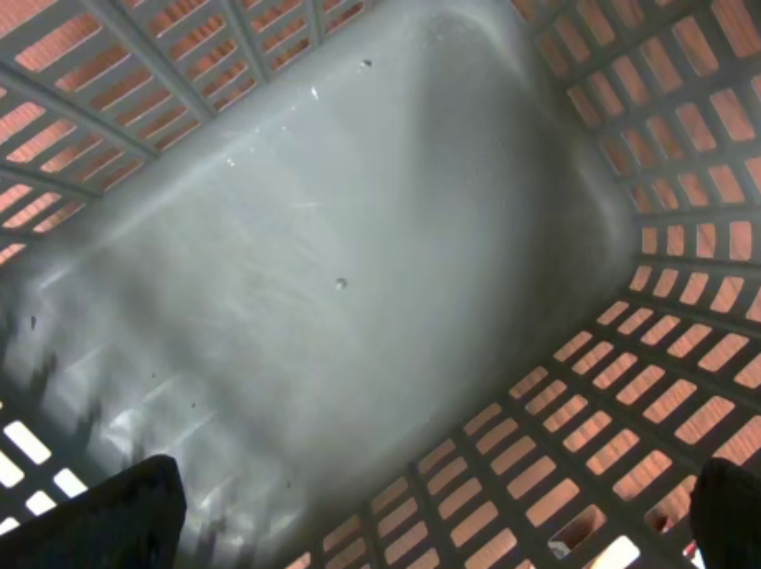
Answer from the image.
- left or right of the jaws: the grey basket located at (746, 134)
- right
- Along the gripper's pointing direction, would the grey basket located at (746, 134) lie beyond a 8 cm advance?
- yes
